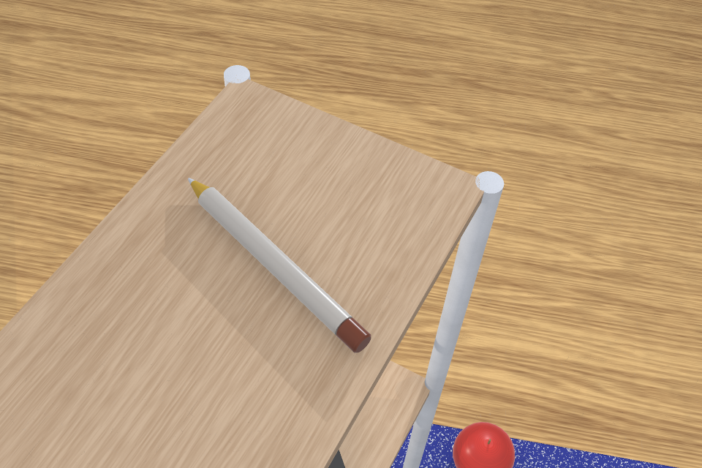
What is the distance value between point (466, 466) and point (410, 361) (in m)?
0.960

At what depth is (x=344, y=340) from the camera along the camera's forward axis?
16.21 inches

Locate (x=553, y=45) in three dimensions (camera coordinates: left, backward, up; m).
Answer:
(-0.647, -2.546, 0.600)

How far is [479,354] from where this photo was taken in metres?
1.906

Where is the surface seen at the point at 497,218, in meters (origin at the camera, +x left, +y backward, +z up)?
(-0.393, -2.142, 0.042)

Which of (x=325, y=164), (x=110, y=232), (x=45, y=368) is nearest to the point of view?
(x=45, y=368)

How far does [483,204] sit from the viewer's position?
1.608 ft

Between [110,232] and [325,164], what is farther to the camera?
[325,164]

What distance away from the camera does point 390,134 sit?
7.556 ft

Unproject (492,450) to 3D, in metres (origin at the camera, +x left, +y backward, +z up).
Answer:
(-0.164, -0.924, -0.250)

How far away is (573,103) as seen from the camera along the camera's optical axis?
2.400 m

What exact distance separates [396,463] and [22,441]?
659 millimetres

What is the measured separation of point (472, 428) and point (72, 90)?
183.8 cm

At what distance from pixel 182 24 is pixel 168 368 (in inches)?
90.77

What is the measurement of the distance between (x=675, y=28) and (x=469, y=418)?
61.72 inches

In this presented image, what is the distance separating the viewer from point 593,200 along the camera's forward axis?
7.176ft

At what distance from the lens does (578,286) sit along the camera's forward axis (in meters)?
2.026

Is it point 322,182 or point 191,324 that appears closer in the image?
point 191,324

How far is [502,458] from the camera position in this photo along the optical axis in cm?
92.4

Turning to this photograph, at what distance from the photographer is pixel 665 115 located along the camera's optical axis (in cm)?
238.3

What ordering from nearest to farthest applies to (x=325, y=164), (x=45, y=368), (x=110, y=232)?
(x=45, y=368) → (x=110, y=232) → (x=325, y=164)

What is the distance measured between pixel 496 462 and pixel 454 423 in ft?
2.954
